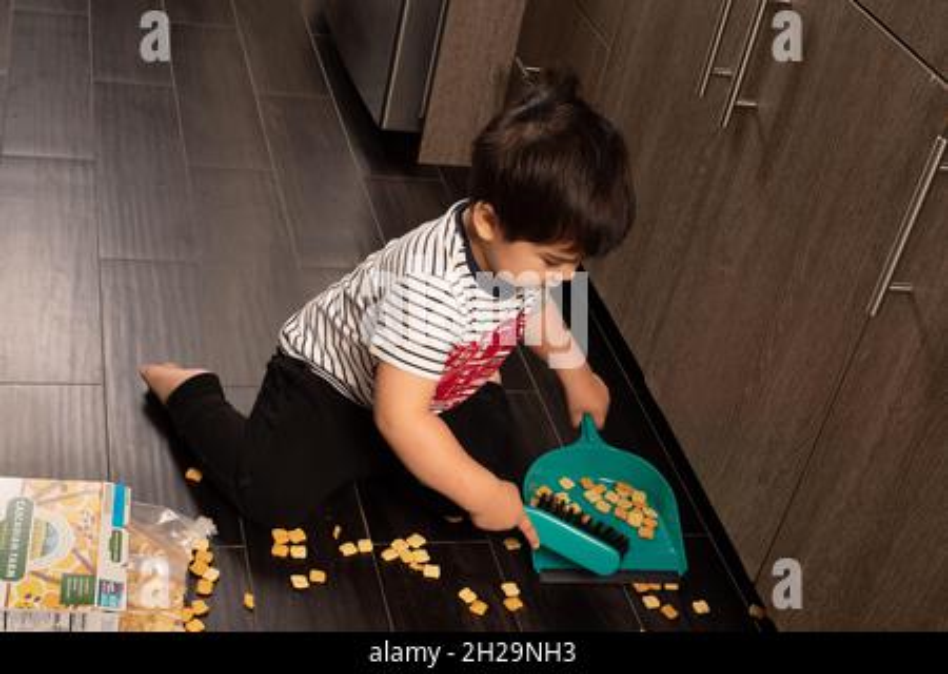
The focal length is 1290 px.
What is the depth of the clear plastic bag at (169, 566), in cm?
154.0
